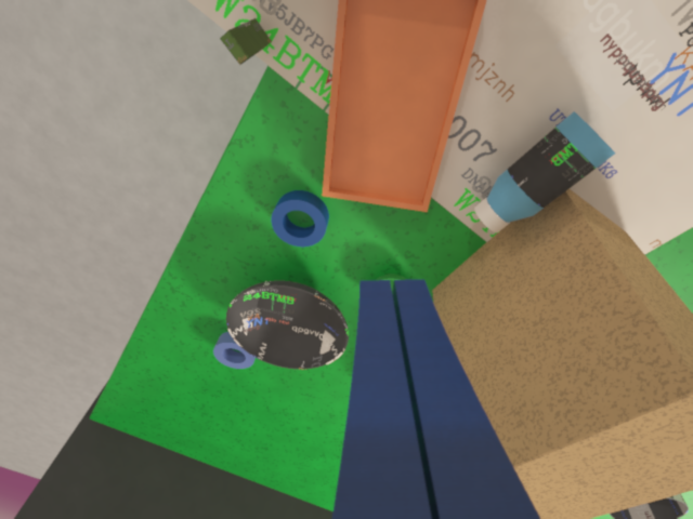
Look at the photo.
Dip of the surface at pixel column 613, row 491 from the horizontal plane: 0°
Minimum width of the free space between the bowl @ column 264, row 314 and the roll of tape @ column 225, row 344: 2.5 centimetres
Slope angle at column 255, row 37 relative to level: 90°
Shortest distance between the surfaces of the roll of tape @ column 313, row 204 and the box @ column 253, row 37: 12.3 centimetres
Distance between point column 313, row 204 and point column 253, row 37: 14.3 centimetres
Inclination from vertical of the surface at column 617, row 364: 0°
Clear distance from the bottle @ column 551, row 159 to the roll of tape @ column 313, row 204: 13.6 centimetres
